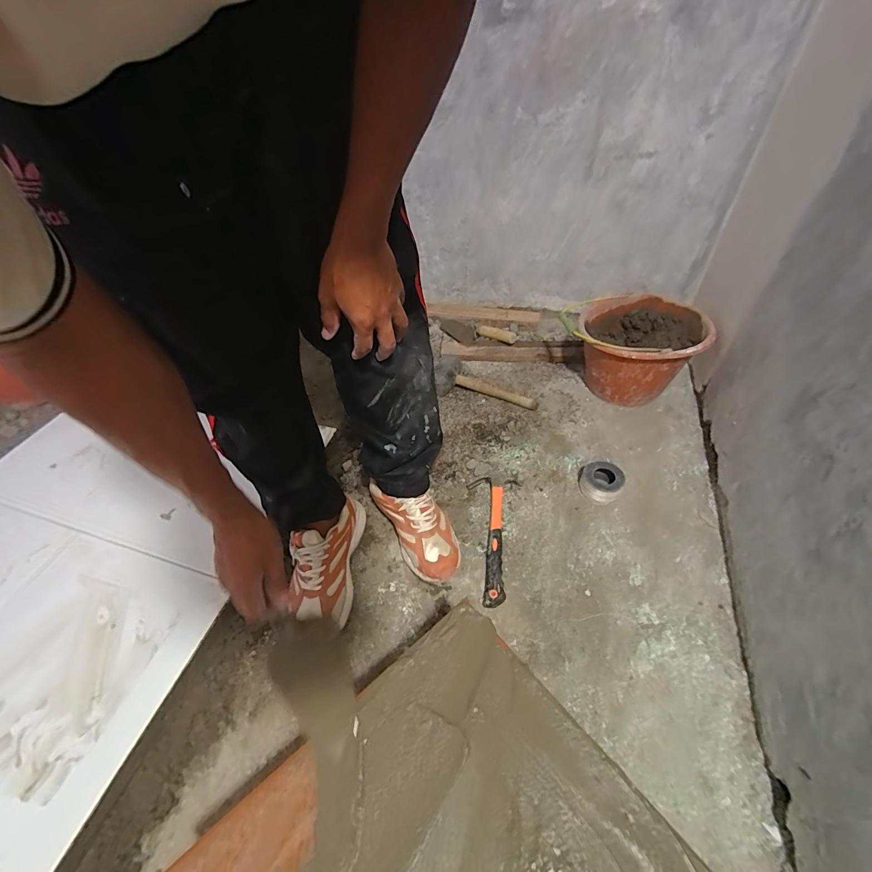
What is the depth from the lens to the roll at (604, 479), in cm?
84.0
